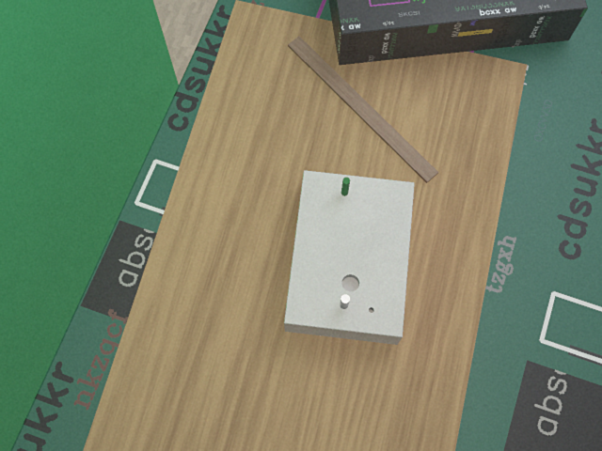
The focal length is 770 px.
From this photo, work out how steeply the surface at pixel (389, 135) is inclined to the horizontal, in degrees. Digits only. 1
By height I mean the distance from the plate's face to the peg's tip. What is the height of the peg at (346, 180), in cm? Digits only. 2.7
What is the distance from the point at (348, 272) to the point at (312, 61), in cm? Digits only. 21.3
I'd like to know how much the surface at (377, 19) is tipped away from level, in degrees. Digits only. 0
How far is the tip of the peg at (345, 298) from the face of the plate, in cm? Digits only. 2.1
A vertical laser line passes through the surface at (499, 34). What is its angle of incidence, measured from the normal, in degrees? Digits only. 90
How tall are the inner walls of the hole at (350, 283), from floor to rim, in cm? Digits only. 0.8
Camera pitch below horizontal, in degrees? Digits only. 71
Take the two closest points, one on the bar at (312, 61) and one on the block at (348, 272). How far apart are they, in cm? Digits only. 2.0
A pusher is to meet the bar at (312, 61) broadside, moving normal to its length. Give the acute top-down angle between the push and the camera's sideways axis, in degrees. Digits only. 41
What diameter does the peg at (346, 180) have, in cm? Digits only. 0.6
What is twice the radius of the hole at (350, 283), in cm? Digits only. 1.4
